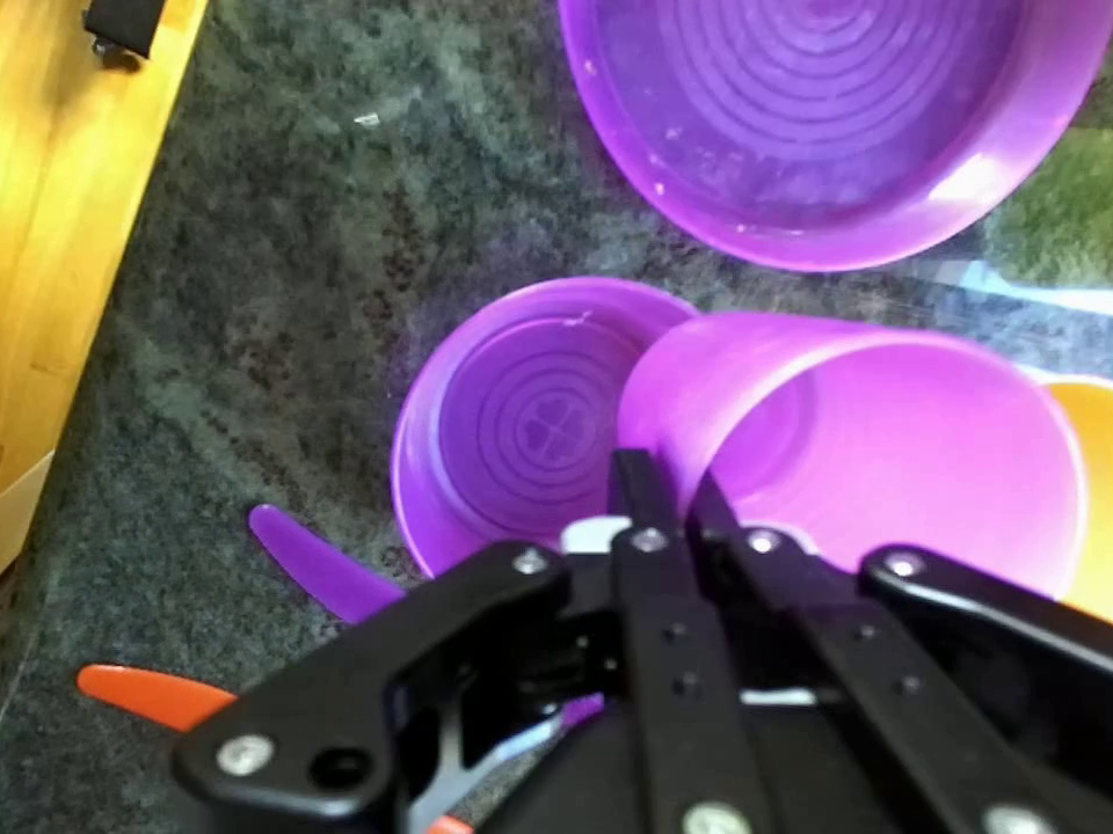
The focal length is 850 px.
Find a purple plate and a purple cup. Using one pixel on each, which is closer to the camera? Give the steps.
Purple plate: at (816, 93), depth ≈ 28.7 cm
Purple cup: at (909, 452), depth ≈ 18.9 cm
Comparison: 18.9 < 28.7
Closer to the camera: purple cup
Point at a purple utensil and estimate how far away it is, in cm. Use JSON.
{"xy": [325, 568], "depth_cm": 31.0}
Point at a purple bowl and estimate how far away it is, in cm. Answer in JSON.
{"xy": [522, 433], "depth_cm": 30.6}
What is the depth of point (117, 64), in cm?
106.4
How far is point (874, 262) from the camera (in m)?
0.286
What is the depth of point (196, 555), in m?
0.305
